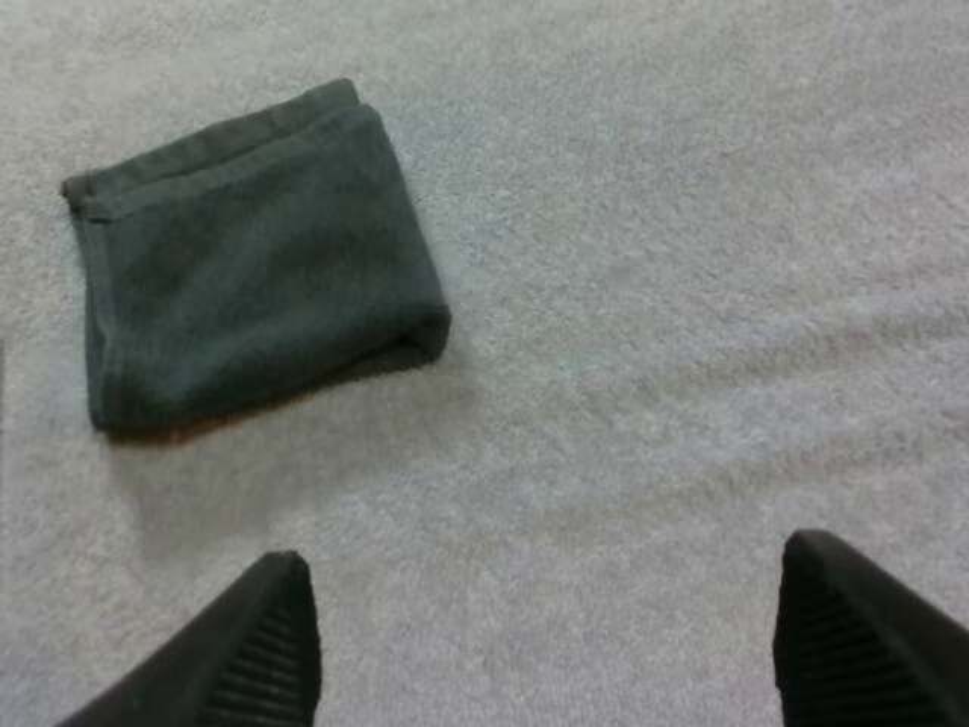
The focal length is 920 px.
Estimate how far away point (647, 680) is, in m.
0.320
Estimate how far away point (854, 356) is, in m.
0.376
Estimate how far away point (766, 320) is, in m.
0.387
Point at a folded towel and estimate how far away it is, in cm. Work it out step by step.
Location: (250, 271)
Edge pixels: (85, 300), (414, 212)
Size in the image = √((414 − 85)² + (300 − 212)²) = 341 px
Real size ≈ 14.3 cm
Depth = focal length × real size ÷ size in the image = 920 × 14.3 ÷ 341 = 38.6 cm
